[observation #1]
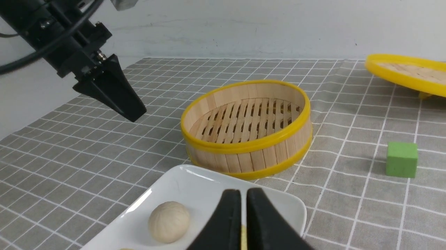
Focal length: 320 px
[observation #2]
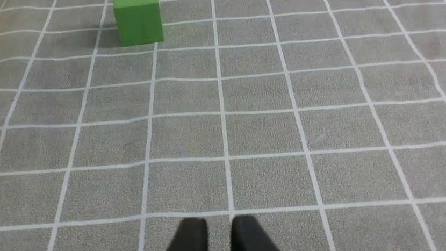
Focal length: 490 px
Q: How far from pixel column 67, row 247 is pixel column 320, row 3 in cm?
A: 29.1 centimeters
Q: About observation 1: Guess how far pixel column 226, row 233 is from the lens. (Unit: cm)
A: 8.3 centimeters
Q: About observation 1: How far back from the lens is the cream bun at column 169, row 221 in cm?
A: 38.9 centimeters
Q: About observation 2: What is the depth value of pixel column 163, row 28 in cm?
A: 40.5 centimeters
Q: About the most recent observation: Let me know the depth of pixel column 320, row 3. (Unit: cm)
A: 42.3 centimeters
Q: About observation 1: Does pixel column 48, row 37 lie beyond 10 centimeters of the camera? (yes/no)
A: yes
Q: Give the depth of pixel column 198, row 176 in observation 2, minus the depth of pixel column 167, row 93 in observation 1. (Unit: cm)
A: -54.3 centimeters
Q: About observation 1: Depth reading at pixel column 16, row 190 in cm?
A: 57.2 centimeters
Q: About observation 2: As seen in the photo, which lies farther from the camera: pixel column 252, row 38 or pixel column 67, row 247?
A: pixel column 252, row 38
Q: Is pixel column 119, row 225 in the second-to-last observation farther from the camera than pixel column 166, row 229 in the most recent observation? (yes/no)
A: yes
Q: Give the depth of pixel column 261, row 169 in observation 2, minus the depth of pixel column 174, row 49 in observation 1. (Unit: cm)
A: -78.6 centimeters
